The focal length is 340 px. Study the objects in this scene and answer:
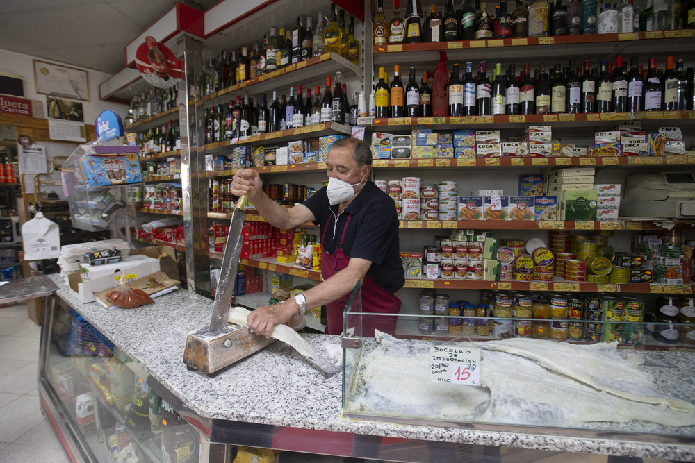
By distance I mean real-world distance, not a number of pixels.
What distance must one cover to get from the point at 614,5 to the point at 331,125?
7.50 feet

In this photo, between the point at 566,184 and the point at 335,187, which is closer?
the point at 335,187

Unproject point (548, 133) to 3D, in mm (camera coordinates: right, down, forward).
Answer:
(1464, -715, 2453)

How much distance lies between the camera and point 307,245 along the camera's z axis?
121 inches

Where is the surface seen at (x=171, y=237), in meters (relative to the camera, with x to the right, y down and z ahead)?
(-2.27, 0.08, 4.34)

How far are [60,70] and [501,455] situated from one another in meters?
7.03

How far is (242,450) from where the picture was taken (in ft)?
2.96

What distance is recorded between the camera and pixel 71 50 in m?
4.59

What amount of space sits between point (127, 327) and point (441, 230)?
8.00 ft

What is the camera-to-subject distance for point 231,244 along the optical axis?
1144 mm

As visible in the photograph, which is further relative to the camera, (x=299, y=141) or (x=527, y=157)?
(x=299, y=141)

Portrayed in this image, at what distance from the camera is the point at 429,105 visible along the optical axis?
8.76 ft

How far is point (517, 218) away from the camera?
2.52 metres

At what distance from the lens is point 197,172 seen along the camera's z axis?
3016 millimetres

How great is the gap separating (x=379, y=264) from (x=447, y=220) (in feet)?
3.56

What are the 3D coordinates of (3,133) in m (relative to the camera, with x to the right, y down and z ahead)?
(-4.90, -1.40, 4.79)

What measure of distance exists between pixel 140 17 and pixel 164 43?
0.51 metres

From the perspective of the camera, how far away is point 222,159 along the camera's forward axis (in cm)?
381

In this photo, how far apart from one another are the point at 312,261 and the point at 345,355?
2.19 m

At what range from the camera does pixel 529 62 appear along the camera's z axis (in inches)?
109

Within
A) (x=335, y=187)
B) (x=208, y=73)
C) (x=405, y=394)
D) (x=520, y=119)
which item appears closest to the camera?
(x=405, y=394)

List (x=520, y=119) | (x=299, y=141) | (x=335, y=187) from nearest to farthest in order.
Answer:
(x=335, y=187)
(x=520, y=119)
(x=299, y=141)

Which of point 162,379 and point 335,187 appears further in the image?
point 335,187
